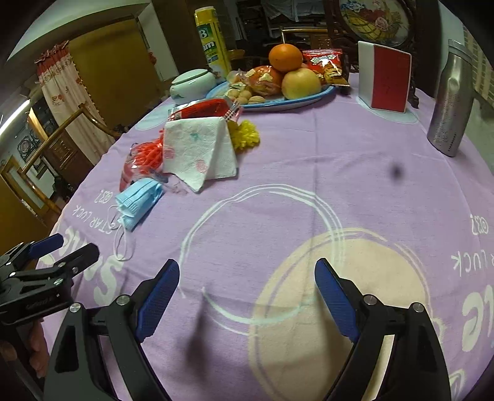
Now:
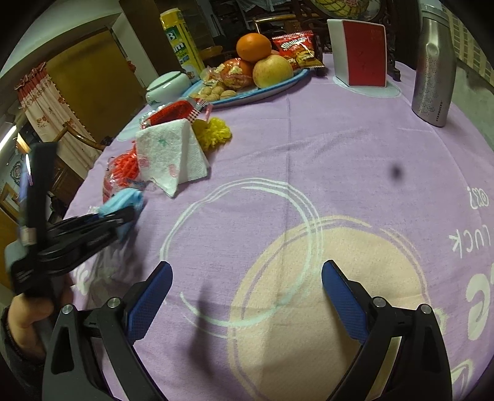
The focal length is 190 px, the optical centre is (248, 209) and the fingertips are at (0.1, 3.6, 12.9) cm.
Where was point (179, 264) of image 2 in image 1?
[203, 258]
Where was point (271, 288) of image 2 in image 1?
[297, 289]
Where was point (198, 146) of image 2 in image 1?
[231, 145]
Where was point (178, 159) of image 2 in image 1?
[209, 155]
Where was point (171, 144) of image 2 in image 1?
[204, 140]
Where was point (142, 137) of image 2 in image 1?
[172, 128]
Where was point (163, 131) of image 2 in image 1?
[197, 126]
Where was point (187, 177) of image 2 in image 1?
[215, 174]
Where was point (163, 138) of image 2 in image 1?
[195, 133]
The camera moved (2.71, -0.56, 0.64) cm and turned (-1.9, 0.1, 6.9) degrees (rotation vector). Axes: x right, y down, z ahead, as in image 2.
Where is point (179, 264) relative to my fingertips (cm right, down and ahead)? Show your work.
In image 1: (203, 258)
Lens distortion: too large to triangulate
Depth by eye ≈ 16.4 cm
Right of the camera ≈ -6.4 cm
Down from the camera ≈ 5.1 cm
From the fingertips = (right, down, depth) − fingertips = (-6.4, 5.1, 16.4) − (0.1, 3.6, 12.9) = (-6.5, 1.5, 3.5) cm
Between the fingers? no
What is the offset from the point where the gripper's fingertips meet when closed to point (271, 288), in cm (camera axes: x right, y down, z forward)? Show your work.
In image 1: (297, 289)
Lens distortion: too large to triangulate
Depth by eye ≈ 13.1 cm
Right of the camera ≈ 1.7 cm
Down from the camera ≈ 5.8 cm
From the fingertips = (right, down, depth) − fingertips = (1.7, 5.8, 13.1) − (0.1, 3.6, 12.9) = (1.6, 2.2, 0.2) cm
Between the fingers? no
